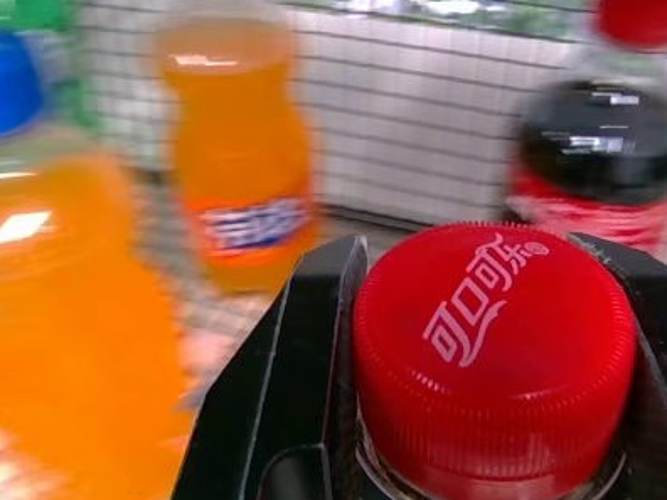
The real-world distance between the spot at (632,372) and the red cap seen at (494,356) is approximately 1.6 cm.
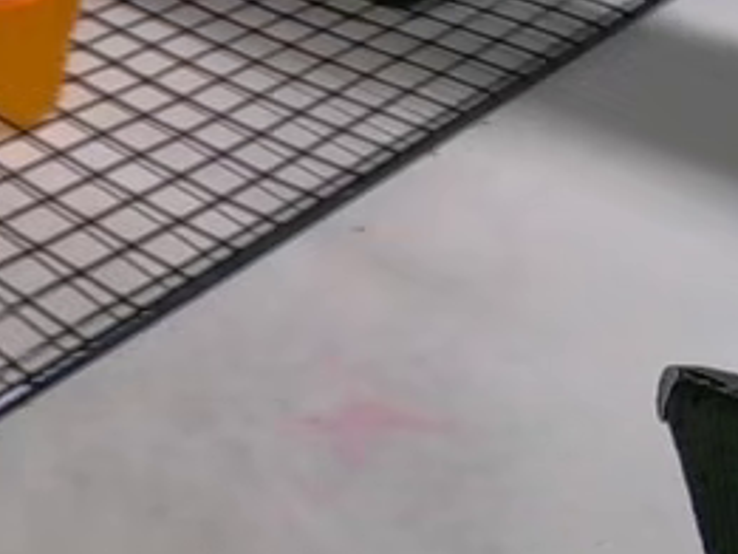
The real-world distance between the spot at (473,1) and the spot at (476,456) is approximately 17.0 cm.
